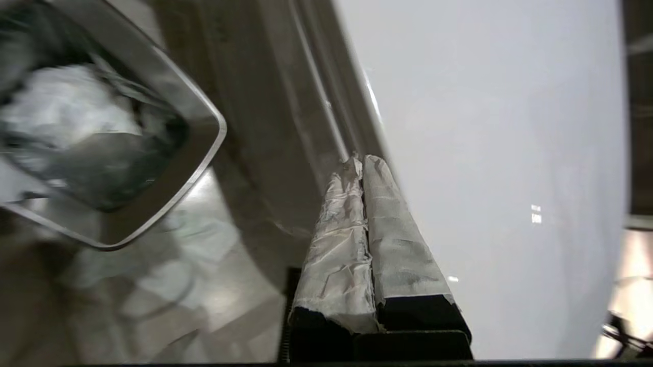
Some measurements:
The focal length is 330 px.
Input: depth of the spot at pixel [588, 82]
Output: 0.348m.
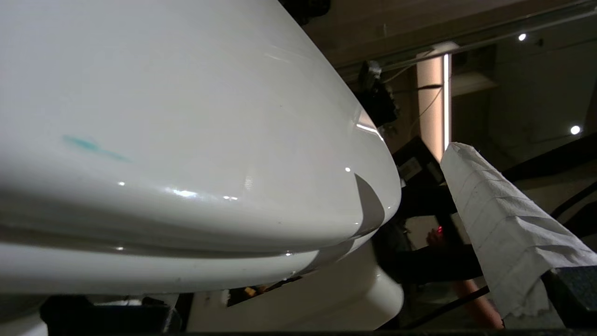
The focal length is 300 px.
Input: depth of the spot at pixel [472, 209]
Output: 0.108m.
